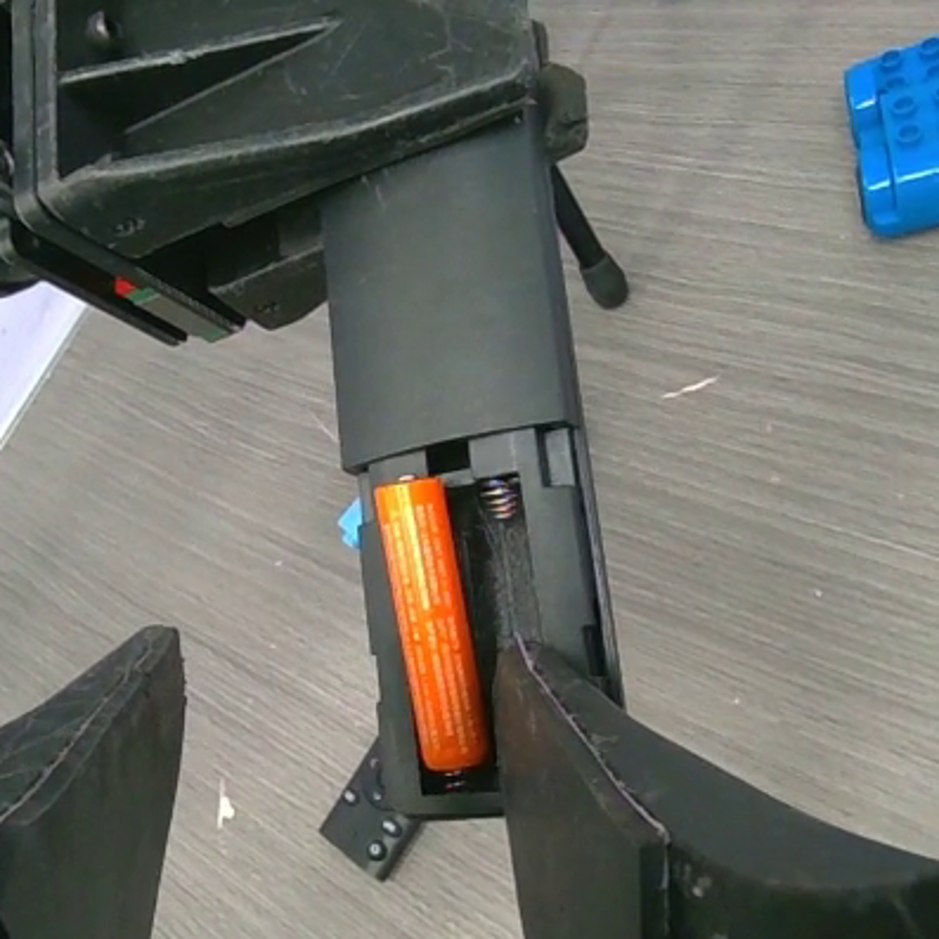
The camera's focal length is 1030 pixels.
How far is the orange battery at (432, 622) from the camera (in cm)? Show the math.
Real size: about 4.2 cm
Edges: (406, 478), (460, 769)
Size in pixels = sqrt((460 - 406)^2 + (769 - 478)^2) = 296 px
Depth = focal length * real size / size in pixels = 1030 * 4.2 / 296 = 14.6 cm
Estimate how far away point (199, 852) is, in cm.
48.9
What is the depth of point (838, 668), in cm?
38.4
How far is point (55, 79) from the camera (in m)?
0.17
